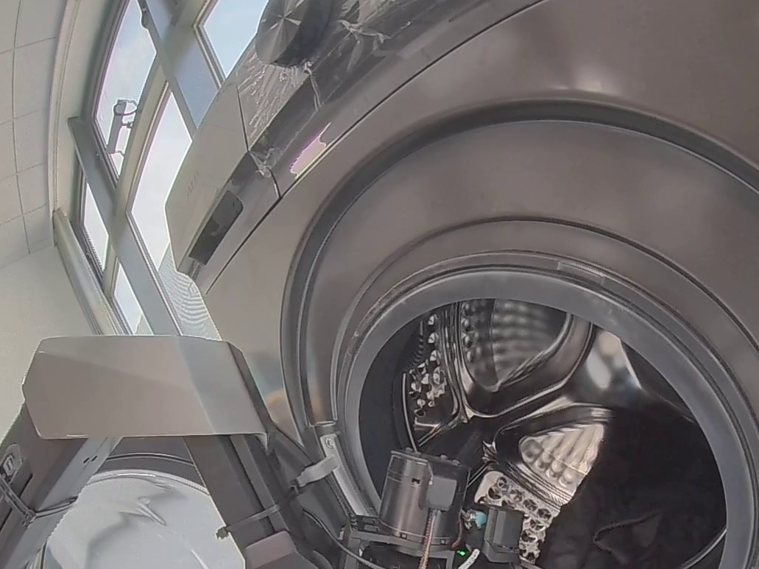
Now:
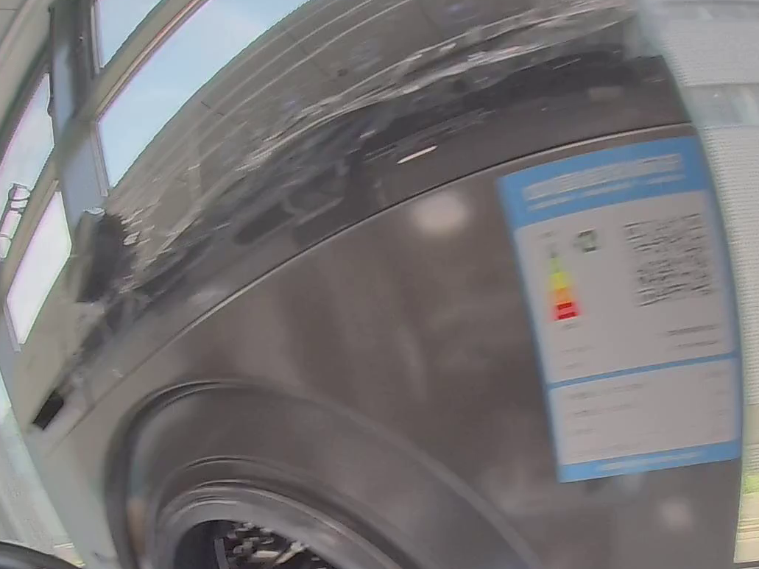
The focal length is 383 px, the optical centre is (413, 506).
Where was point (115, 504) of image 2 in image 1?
[294, 322]
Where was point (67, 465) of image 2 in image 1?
[235, 290]
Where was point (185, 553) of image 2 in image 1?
[377, 376]
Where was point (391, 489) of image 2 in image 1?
[728, 234]
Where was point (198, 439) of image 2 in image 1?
[438, 199]
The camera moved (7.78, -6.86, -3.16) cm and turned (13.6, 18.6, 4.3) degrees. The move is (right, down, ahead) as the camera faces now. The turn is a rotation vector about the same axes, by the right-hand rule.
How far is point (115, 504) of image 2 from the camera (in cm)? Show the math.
Same point in image 1: (294, 322)
Lens distortion: too large to triangulate
Estimated depth ≈ 29.4 cm
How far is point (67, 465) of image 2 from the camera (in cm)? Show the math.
Same point in image 1: (235, 290)
Lens distortion: too large to triangulate
Estimated depth ≈ 30.7 cm
